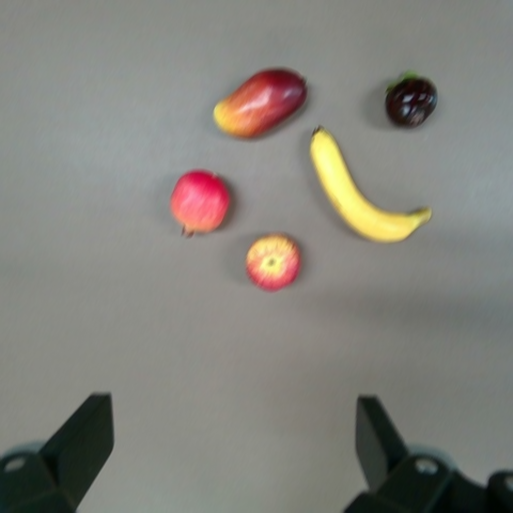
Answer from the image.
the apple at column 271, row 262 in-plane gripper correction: 2 cm right and 3 cm up.
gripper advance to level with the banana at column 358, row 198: 39 cm.
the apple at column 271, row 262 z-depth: 53 cm.
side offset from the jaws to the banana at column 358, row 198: 14 cm right.
